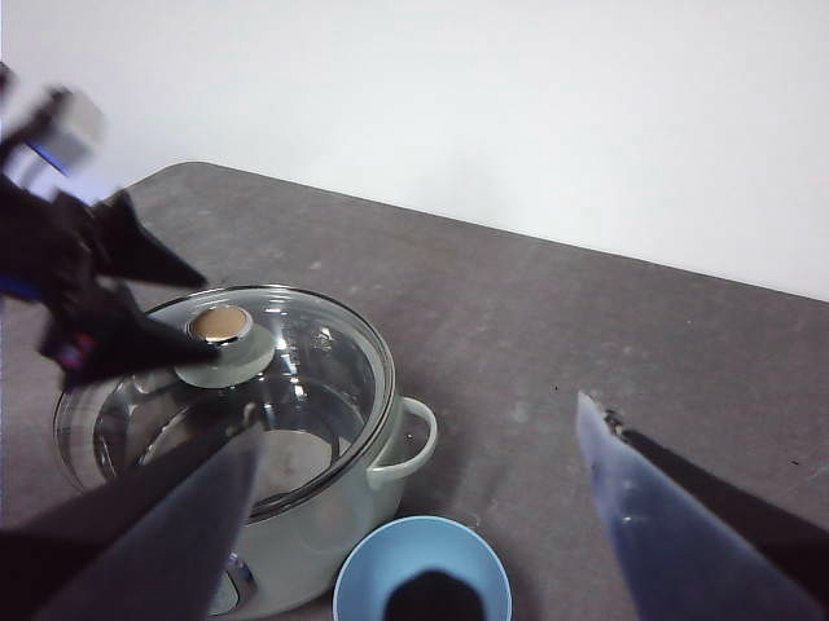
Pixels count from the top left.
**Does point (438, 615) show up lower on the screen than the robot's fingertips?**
yep

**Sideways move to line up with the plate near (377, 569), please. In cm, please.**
left by 3.4 cm

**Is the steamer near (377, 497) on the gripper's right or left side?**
left

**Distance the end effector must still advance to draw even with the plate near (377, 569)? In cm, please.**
roughly 21.6 cm

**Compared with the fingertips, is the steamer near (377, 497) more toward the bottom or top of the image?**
bottom

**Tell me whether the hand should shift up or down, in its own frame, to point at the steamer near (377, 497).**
down

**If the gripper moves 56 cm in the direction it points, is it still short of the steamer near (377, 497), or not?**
nope

